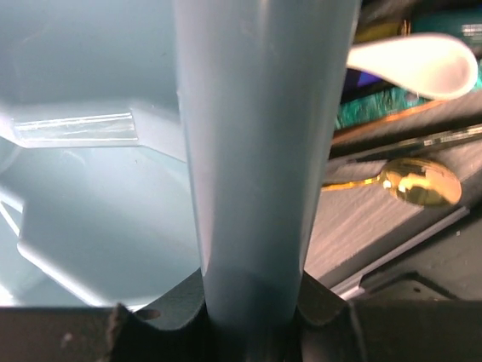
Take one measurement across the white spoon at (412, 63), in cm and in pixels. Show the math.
Physical span ~ 2.2 cm
Edges: (412, 34), (412, 91)
Span in the image = 91 - 34 = 57 px
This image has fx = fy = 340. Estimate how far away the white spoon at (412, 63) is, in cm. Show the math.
Distance = focal length * physical span / span in the image = 340 * 2.2 / 57 = 13.1 cm
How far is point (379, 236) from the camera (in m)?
0.271
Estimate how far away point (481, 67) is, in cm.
14.1
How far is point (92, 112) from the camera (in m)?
0.137
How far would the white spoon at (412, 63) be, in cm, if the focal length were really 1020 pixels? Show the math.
Distance = focal length * physical span / span in the image = 1020 * 2.2 / 57 = 39.4 cm
